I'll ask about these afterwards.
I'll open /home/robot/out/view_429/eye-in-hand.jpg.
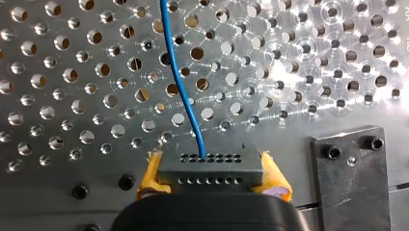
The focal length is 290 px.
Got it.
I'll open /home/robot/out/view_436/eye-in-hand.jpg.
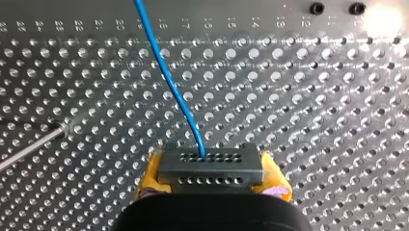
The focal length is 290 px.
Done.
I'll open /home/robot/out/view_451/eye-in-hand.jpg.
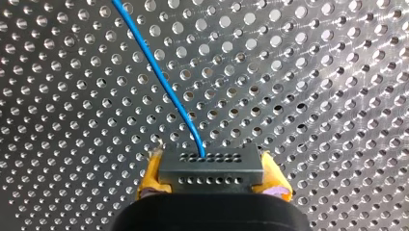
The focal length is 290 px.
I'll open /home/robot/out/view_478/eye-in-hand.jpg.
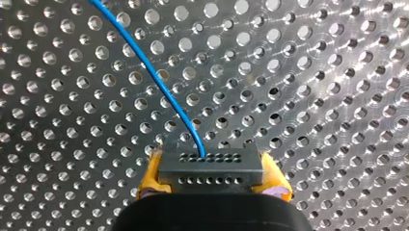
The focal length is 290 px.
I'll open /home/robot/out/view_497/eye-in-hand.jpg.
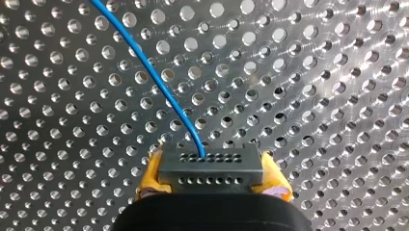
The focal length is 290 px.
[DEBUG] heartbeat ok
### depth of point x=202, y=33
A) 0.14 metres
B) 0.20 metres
B) 0.20 metres

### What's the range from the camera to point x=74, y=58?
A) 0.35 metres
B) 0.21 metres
B) 0.21 metres

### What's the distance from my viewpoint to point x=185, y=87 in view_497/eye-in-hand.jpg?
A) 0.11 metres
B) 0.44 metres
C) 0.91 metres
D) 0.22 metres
D) 0.22 metres

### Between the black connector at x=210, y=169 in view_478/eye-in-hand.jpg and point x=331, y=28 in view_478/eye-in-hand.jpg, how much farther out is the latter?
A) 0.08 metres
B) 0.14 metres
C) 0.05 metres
A) 0.08 metres

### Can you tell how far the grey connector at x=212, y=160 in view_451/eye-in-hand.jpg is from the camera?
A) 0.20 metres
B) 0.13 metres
B) 0.13 metres

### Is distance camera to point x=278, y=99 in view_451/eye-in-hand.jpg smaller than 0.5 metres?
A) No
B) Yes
B) Yes

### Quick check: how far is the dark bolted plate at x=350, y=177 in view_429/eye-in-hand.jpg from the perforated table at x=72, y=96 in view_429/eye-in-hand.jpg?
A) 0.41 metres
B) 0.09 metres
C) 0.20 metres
C) 0.20 metres

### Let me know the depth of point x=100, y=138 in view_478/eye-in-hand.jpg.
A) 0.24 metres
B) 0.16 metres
A) 0.24 metres

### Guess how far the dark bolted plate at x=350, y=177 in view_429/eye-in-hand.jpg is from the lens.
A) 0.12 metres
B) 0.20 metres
B) 0.20 metres

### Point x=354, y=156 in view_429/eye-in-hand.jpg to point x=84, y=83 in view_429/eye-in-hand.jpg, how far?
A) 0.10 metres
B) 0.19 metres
B) 0.19 metres

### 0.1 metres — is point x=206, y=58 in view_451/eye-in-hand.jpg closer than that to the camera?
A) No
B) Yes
A) No

